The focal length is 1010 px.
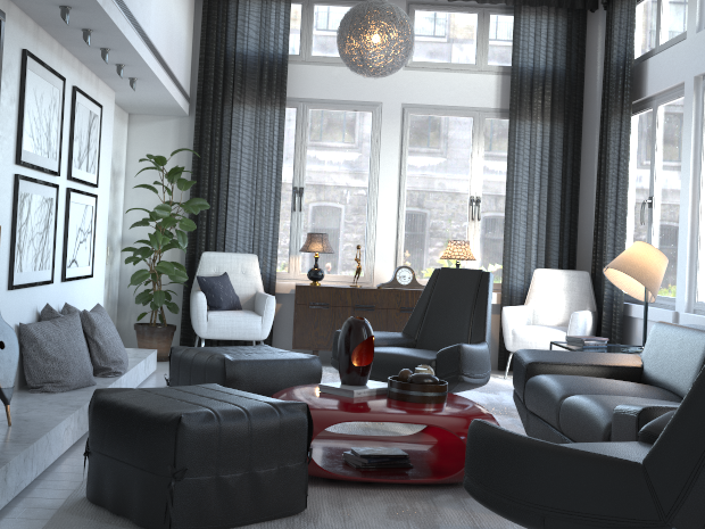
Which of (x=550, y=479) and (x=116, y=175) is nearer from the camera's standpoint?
(x=550, y=479)

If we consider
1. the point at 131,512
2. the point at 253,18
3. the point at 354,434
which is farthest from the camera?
the point at 253,18

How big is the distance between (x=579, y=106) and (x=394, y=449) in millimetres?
4592

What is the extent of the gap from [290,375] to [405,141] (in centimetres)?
367

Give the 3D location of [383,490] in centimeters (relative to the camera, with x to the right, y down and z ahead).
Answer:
(11, 84, 380)

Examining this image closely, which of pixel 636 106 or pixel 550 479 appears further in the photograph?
pixel 636 106

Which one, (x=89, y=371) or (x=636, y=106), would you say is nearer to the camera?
(x=89, y=371)

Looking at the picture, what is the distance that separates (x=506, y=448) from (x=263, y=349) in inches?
98.8

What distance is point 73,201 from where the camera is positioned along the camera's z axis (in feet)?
18.4

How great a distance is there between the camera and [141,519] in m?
3.10

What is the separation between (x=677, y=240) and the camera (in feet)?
22.0

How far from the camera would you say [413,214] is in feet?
26.6

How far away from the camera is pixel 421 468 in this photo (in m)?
4.19

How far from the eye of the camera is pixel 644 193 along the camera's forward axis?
7368 millimetres

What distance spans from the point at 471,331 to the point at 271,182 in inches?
108

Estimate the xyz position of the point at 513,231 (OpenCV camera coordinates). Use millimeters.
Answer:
(1268, -263, 8021)

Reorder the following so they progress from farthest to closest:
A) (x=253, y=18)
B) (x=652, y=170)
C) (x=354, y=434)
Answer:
1. (x=253, y=18)
2. (x=652, y=170)
3. (x=354, y=434)

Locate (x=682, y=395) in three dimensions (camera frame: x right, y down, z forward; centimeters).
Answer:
(141, 56, 440)

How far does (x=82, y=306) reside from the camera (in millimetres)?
6115

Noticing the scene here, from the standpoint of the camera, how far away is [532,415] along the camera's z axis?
481 centimetres

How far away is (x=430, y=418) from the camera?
151 inches

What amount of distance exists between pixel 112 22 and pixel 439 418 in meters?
2.34

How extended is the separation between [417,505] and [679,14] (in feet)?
14.9
